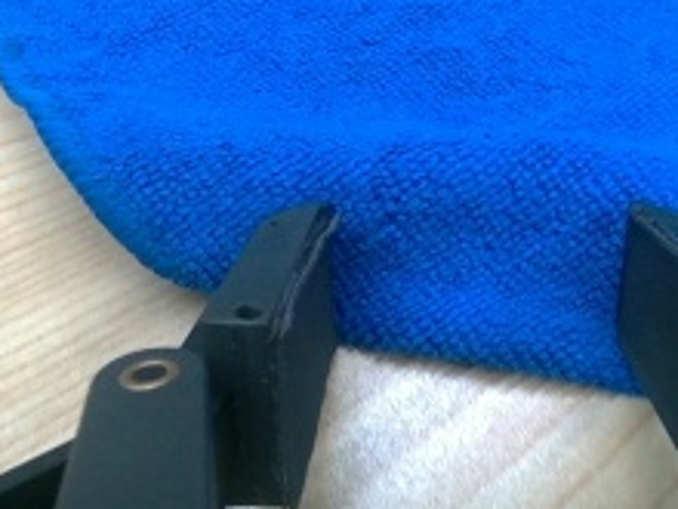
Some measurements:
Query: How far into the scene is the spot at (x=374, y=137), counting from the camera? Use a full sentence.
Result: Along the camera's viewing axis, the spot at (x=374, y=137) is 10.0 cm out.
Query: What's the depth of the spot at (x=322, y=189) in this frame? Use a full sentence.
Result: The spot at (x=322, y=189) has a depth from the camera of 9.7 cm.
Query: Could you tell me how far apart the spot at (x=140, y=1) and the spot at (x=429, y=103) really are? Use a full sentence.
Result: A string stretched from the spot at (x=140, y=1) to the spot at (x=429, y=103) would measure 6.4 cm.
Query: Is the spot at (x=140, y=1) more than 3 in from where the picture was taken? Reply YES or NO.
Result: YES.
